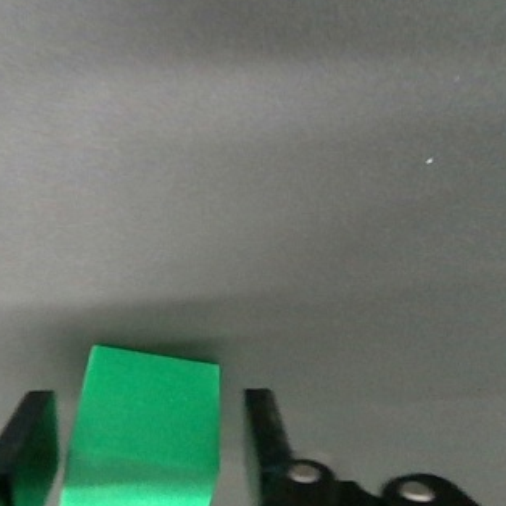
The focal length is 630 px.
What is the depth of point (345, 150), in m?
0.14
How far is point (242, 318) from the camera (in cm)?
16.0
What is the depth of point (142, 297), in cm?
15.7
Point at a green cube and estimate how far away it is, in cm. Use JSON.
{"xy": [141, 477], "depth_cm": 13.9}
